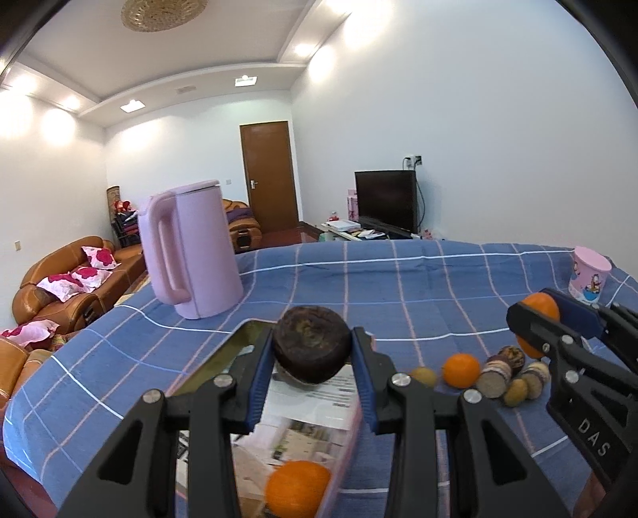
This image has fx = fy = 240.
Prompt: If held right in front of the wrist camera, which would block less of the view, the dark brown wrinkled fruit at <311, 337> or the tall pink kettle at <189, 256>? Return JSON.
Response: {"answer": "the dark brown wrinkled fruit"}

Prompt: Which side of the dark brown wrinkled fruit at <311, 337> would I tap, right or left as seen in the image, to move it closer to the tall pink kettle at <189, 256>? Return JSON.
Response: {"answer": "right"}

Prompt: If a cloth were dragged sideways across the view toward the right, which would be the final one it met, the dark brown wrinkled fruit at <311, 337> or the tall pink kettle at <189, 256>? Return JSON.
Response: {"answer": "the dark brown wrinkled fruit"}

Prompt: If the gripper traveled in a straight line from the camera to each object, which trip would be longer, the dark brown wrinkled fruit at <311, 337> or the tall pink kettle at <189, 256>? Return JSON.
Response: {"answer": "the tall pink kettle"}

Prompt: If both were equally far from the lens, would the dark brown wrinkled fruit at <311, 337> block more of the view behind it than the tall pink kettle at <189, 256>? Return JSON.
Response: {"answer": "no"}

